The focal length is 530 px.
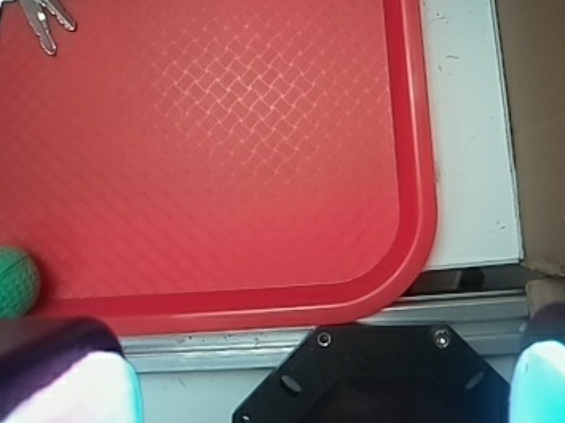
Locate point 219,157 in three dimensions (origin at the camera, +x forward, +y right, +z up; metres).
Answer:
(0.294, -0.035, 0.030)

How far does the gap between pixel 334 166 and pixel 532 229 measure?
112mm

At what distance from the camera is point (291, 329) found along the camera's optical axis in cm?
28.9

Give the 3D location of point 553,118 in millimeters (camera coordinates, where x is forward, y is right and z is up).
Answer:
(242, 130, 44)

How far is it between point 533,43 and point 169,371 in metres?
0.258

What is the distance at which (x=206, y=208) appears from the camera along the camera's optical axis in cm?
29.5

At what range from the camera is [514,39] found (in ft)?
0.883

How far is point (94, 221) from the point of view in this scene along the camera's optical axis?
29.8cm

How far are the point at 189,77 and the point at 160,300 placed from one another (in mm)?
124

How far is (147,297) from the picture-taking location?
29.4cm

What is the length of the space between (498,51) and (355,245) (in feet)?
0.455

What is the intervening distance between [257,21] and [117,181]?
120 mm

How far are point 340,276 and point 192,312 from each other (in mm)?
81

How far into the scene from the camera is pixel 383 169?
11.42 inches

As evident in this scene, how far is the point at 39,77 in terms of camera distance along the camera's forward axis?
0.300m

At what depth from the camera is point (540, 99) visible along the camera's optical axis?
0.251 metres

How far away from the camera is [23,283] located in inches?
10.71

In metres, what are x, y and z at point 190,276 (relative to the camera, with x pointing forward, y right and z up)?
(0.295, -0.050, -0.036)
